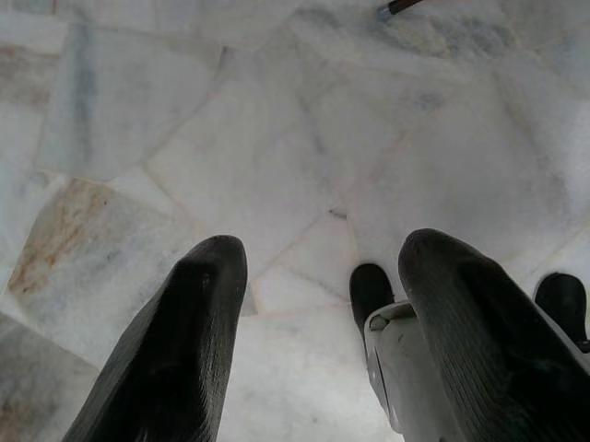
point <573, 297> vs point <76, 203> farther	point <76, 203>
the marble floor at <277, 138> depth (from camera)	0.702 meters
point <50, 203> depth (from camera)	0.762 meters
